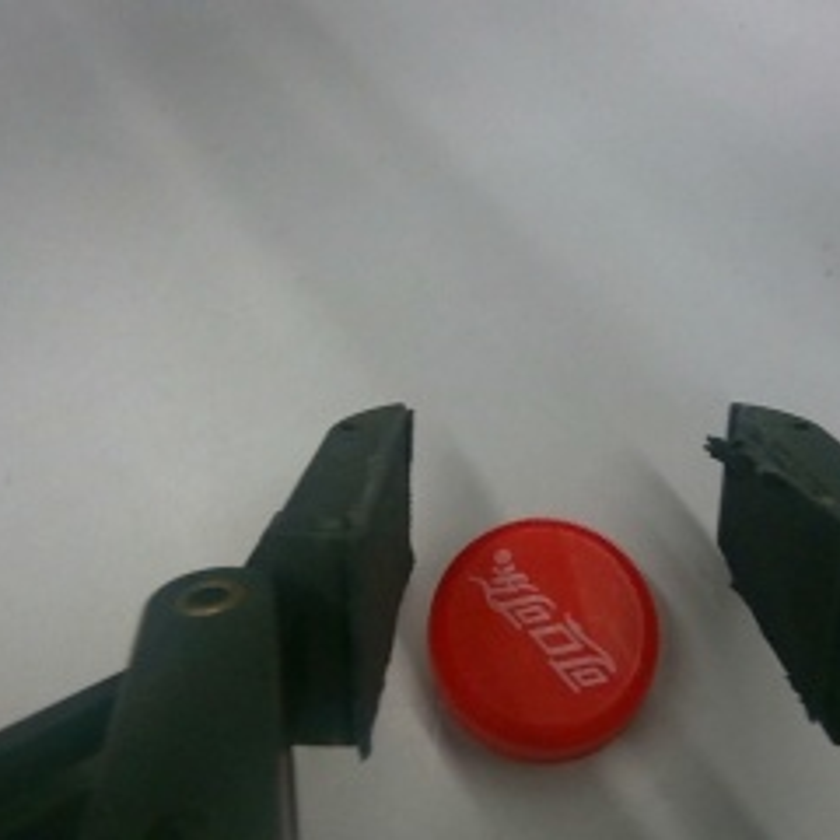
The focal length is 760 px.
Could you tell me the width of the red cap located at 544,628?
approximately 1.1 inches
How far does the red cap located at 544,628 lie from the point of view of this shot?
approximately 3.6 inches
